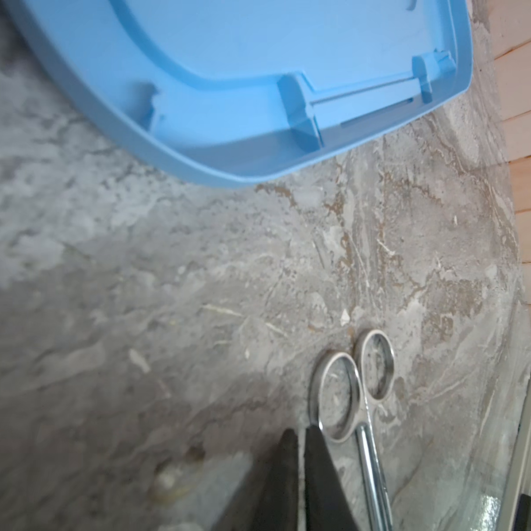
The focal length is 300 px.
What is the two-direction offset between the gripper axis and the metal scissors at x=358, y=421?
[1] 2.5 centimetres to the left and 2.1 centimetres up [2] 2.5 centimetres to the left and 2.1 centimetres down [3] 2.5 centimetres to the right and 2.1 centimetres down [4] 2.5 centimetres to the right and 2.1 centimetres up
3
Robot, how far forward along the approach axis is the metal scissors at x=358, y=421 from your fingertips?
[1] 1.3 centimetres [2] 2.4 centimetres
2
